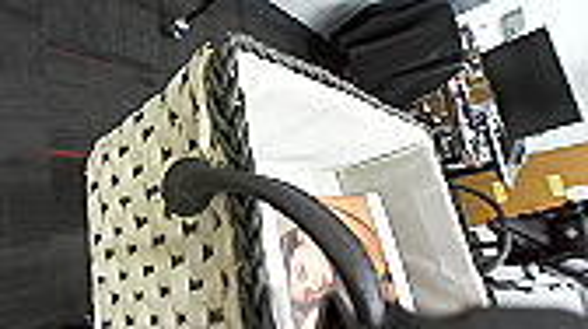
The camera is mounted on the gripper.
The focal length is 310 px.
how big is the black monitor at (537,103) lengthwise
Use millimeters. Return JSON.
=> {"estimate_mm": 541}
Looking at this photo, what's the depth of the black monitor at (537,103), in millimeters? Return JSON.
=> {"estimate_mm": 1733}
